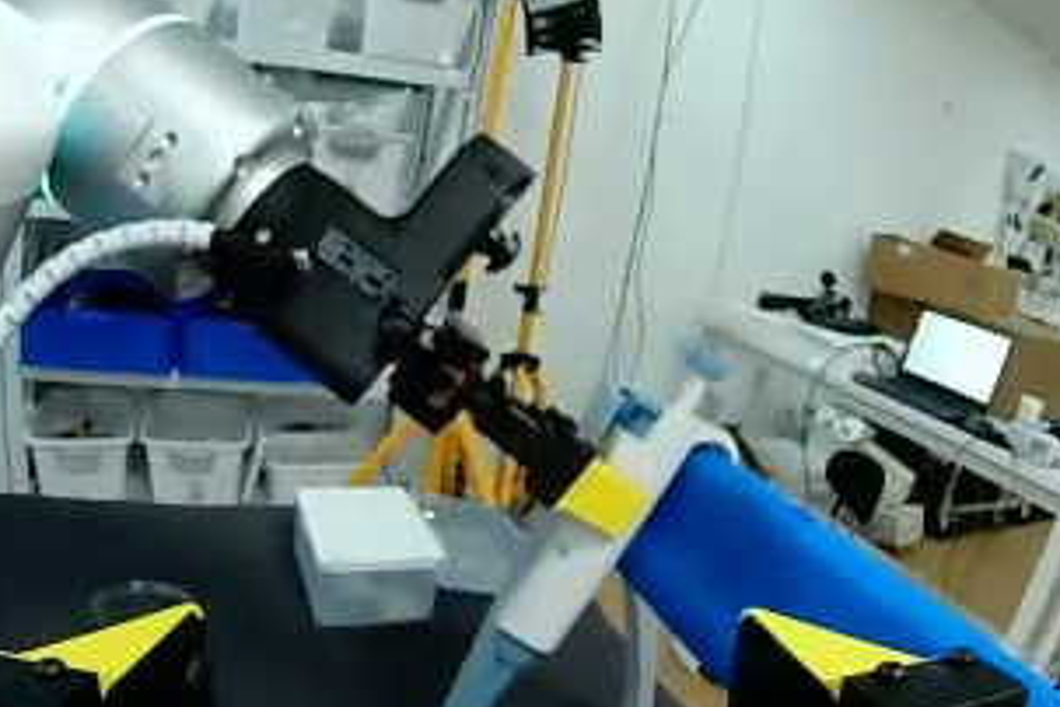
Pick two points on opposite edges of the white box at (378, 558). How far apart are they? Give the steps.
True size ≈ 11.6 cm
Edges: (299, 558), (442, 558)
Size in pixels = 442 - 299 = 143 px
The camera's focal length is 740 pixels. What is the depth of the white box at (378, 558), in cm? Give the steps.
Depth = focal length * true size / size in pixels = 740 * 11.6 / 143 = 60.0 cm
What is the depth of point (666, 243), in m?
2.725
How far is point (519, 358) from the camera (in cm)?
212.6
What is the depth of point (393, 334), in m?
0.266
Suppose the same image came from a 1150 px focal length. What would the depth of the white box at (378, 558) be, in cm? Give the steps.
Depth = focal length * true size / size in pixels = 1150 * 11.6 / 143 = 93.3 cm
